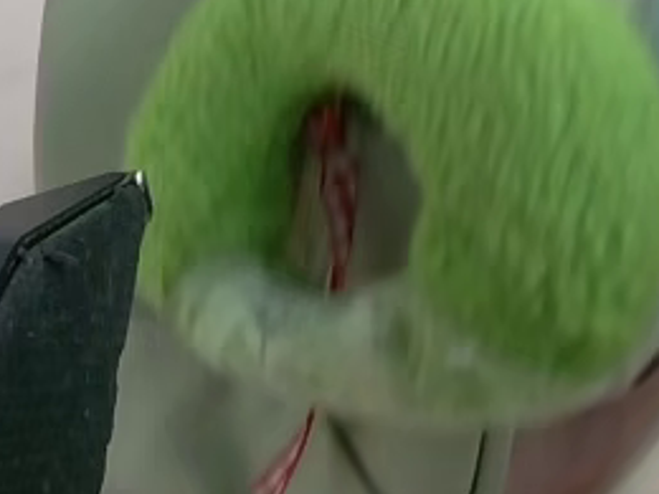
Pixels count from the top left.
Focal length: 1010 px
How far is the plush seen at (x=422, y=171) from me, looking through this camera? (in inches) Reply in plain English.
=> About 4.1 inches.
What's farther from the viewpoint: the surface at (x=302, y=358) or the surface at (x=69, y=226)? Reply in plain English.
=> It would be the surface at (x=302, y=358).
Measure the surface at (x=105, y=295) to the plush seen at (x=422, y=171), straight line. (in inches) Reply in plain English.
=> Estimated: 1.3 inches.
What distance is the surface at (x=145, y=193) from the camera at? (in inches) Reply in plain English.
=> 4.0 inches.
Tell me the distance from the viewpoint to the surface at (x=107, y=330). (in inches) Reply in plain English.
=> Maybe 3.7 inches.
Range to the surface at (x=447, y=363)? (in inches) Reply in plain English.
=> The surface at (x=447, y=363) sits about 4.2 inches away.
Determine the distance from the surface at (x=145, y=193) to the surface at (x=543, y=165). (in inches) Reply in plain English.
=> The distance is about 1.6 inches.
